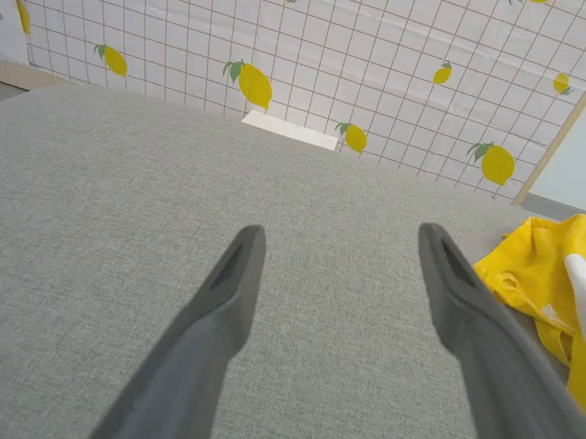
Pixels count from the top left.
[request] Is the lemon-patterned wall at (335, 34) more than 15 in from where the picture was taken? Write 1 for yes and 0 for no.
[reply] 1
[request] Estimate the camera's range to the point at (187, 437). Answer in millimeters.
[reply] The camera is separated from the point at (187, 437) by 66 mm.
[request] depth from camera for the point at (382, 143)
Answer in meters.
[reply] The camera is separated from the point at (382, 143) by 0.885 m.
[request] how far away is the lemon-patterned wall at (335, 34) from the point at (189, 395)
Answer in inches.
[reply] The distance from the point at (189, 395) to the lemon-patterned wall at (335, 34) is 32.2 in.
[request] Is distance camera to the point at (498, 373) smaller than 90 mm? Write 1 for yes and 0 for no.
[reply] 1
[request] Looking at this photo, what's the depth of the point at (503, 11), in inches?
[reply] Measured from the camera, the point at (503, 11) is 26.5 in away.
